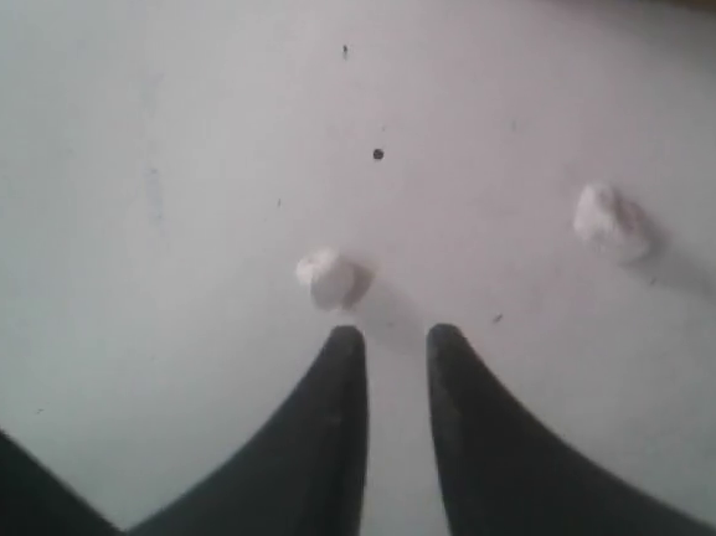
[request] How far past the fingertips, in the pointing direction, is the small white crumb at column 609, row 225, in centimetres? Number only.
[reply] 9.3
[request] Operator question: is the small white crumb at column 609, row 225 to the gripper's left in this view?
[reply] no
